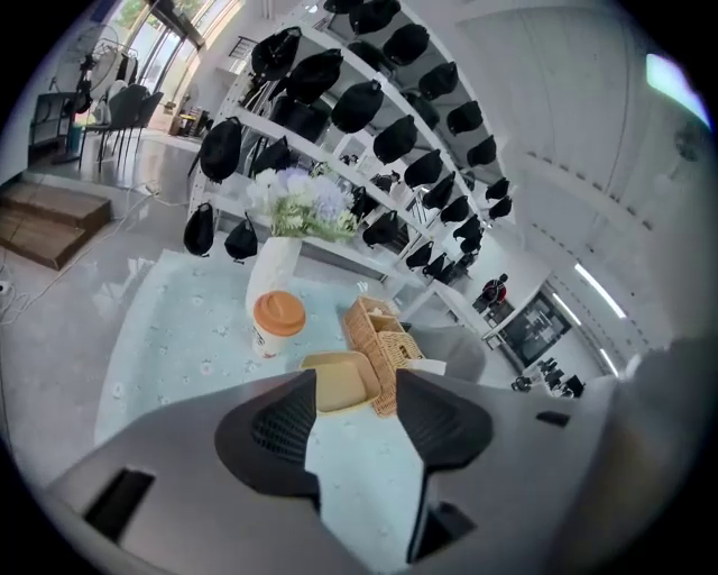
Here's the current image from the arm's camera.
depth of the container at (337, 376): 35.2 cm
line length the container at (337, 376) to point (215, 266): 40.7 cm
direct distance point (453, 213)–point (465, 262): 391.4 cm
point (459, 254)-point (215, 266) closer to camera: Point (215, 266)
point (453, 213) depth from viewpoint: 107.0 cm
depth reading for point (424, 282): 159.9 cm
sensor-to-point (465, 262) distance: 422.7 cm
